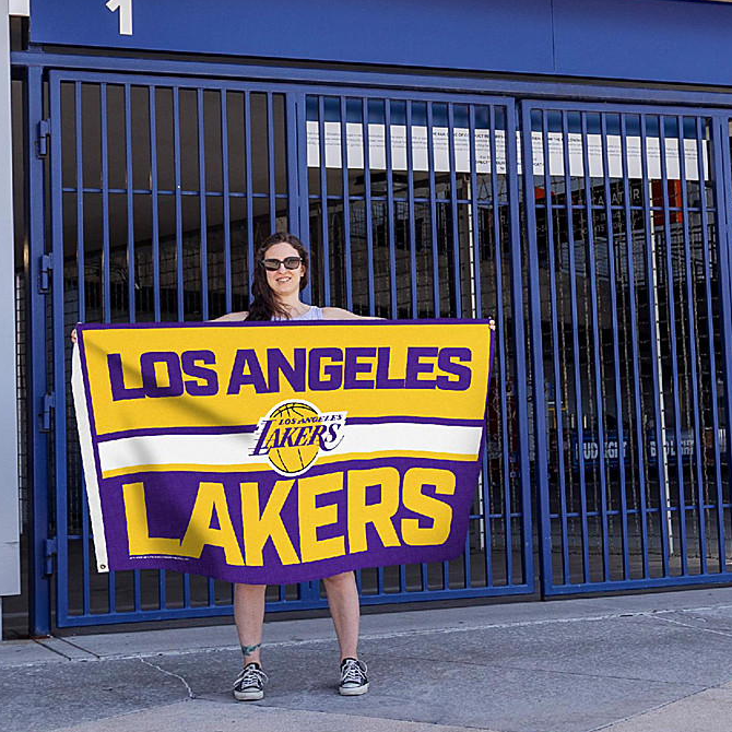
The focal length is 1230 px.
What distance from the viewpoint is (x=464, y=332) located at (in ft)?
17.2

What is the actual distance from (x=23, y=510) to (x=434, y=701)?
14.3 feet

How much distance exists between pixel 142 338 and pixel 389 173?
223 cm

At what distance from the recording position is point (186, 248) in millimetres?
6942

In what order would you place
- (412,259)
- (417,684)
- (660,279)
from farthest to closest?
(660,279) → (412,259) → (417,684)

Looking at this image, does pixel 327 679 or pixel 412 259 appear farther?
pixel 412 259

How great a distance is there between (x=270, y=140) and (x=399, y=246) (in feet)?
3.21

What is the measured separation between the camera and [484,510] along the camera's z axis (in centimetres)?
683

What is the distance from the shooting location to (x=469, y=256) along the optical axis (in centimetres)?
774

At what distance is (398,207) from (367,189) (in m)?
0.47

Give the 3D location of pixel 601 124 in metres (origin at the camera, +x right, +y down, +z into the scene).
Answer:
(1.37, -1.41, 7.16)

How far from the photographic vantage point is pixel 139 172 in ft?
34.4

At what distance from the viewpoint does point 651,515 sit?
290 inches

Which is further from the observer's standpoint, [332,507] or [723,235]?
[723,235]

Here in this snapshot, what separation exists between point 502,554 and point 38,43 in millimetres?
5232

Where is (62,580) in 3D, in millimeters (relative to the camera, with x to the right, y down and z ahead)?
(-1480, 1048, 6002)

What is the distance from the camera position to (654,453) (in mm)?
7354

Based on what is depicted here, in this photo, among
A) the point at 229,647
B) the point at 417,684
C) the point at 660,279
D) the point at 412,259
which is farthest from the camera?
the point at 660,279

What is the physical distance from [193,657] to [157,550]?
0.84m

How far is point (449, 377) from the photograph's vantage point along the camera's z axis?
5176mm

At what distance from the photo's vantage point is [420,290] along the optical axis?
379 inches

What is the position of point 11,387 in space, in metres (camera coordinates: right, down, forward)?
(-1.71, 0.10, 5.93)

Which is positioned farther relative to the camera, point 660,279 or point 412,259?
point 660,279
